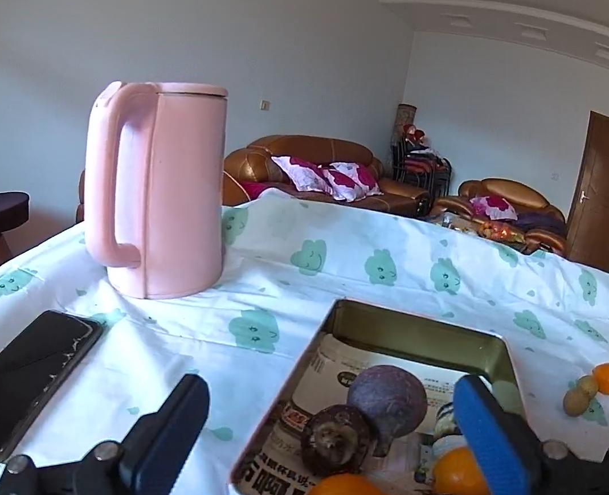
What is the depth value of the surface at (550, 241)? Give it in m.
2.85 m.
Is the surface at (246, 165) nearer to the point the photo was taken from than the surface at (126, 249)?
No.
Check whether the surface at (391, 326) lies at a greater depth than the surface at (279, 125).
No.
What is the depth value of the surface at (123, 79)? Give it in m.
1.90 m.
